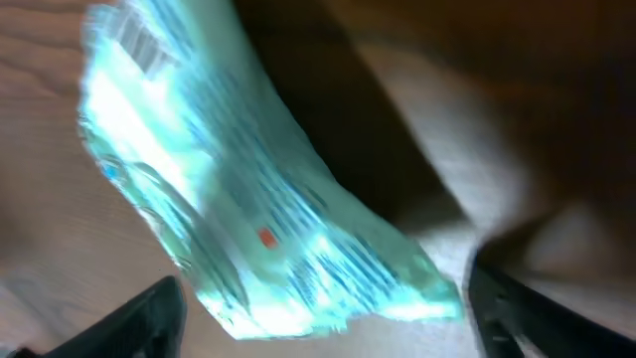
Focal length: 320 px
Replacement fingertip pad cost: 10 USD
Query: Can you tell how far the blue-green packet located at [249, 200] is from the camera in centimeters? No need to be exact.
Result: Around 8cm.
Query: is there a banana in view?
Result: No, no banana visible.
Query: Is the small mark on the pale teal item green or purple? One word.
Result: Red.
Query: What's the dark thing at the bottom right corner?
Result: It looks like the blurry dark tip of one of the gripper's fingers.
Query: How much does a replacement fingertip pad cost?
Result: A replacement fingertip pad costs 10 USD.
